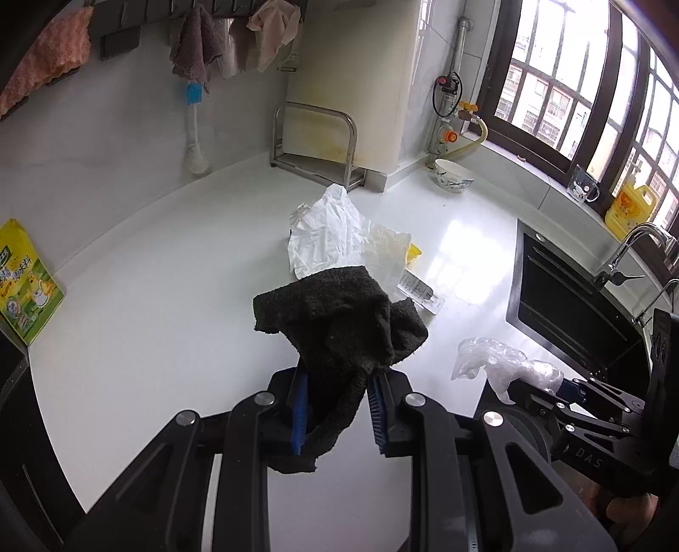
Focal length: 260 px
* **the spot at pixel x=385, y=411/the spot at pixel x=228, y=244 farther from lens:** the spot at pixel x=228, y=244
* **the spot at pixel x=219, y=159 depth beyond the spot at pixel x=232, y=321:** 15.9 cm
* **depth to the spot at pixel x=155, y=453:** 4.6 cm
* **Distance (the spot at pixel x=155, y=453, the spot at pixel x=228, y=244):** 36.5 cm
* **the spot at pixel x=323, y=508 distance from lens:** 16.9 cm
